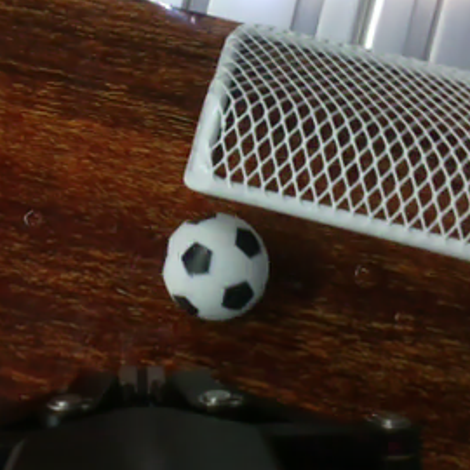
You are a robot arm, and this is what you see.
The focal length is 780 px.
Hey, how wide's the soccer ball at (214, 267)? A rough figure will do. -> 3 centimeters
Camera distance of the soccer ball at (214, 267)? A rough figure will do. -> 25 centimeters
